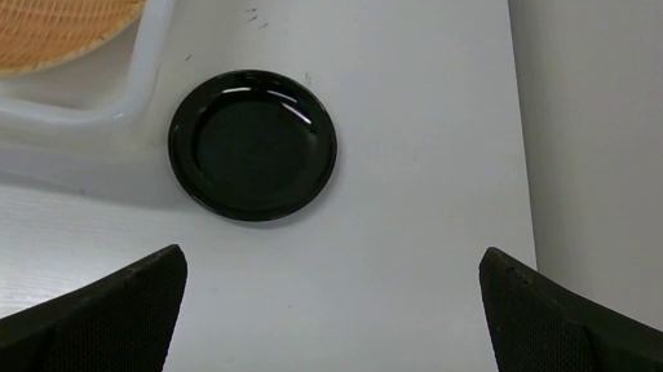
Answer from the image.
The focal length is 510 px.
Sideways move to line up with the black dish near x=252, y=137, please. Give it in centimeters.
Answer:
left by 8.6
how far do I still have to push forward to be even with the black dish near x=252, y=137
Give it in centimeters.
Answer:
25.3
